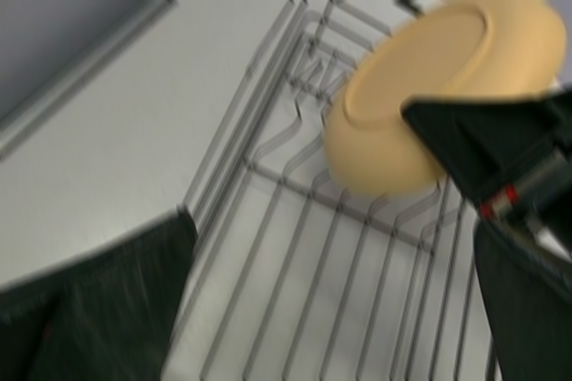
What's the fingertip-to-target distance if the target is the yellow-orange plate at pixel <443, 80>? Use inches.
7.6
